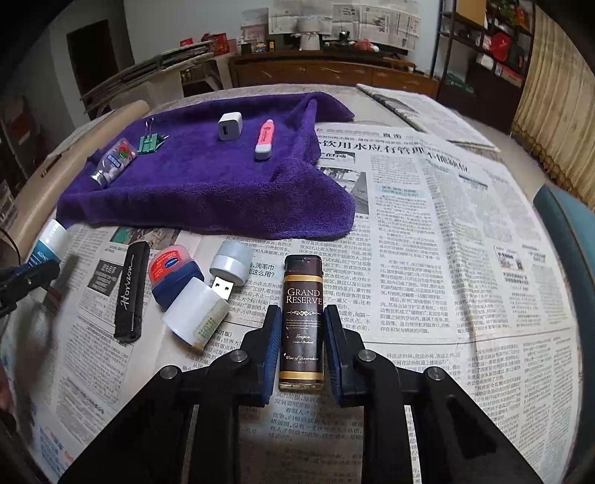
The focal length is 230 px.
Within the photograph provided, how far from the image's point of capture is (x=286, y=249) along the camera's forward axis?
0.155 m

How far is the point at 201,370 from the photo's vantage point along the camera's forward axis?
0.227 feet

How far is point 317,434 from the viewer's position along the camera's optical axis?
91 mm

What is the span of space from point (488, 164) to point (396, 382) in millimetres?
348

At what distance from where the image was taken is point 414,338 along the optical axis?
0.117 metres

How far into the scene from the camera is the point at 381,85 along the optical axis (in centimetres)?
146.3

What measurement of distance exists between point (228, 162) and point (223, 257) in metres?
0.130

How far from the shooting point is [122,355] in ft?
0.359

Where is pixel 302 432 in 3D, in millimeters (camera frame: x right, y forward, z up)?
(1, 92, -91)

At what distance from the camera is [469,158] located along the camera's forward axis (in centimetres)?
23.6

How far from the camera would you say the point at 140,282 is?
13.6cm

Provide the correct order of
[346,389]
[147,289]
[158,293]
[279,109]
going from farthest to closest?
[279,109]
[147,289]
[158,293]
[346,389]

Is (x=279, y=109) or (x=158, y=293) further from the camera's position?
(x=279, y=109)

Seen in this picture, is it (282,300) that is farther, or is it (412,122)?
(412,122)

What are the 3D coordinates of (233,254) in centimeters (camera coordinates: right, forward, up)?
(-4.0, 13.1, 0.0)

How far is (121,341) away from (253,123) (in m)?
0.288

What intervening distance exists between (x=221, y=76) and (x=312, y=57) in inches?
31.34
